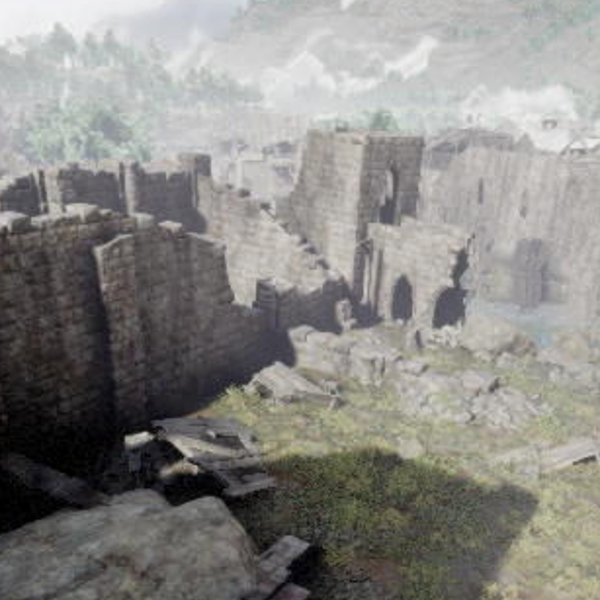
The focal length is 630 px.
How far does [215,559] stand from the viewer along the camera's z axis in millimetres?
12885

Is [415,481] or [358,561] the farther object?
[415,481]

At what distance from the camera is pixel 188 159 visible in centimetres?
3634

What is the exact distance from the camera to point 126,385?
21.6m

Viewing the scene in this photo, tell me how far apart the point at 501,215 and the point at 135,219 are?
179ft

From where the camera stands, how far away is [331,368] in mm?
27967

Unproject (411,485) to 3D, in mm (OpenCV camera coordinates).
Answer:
(3383, 5600, 17981)

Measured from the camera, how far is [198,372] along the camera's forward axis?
82.8 feet

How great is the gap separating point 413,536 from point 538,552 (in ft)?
10.7

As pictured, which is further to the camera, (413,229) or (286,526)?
(413,229)

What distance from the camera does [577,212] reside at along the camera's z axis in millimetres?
57481

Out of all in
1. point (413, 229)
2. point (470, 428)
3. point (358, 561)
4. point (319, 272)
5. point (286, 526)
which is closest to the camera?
point (358, 561)

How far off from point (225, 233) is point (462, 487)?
22.2 m

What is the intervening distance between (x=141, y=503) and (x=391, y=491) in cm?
716

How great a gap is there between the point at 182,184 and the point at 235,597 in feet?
88.9

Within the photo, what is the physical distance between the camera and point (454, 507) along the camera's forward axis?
16975 millimetres

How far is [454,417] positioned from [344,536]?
837 cm

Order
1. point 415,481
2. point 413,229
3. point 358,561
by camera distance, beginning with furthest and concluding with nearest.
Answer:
1. point 413,229
2. point 415,481
3. point 358,561

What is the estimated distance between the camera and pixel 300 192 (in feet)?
128

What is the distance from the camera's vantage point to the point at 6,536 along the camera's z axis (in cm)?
1464

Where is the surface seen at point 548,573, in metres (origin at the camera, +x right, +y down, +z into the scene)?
(6.04, 6.59, 13.77)

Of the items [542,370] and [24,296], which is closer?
[24,296]

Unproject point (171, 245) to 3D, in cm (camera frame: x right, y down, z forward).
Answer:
(-436, -168, 2298)
